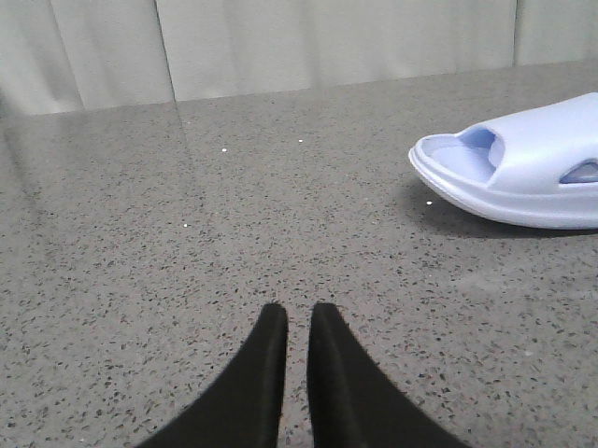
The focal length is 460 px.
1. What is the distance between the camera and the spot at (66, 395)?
7.8 inches
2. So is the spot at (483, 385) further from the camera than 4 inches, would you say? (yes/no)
yes
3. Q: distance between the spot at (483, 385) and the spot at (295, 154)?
10.5 inches
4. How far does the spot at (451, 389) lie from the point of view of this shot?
7.2 inches
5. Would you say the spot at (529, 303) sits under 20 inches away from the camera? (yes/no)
yes
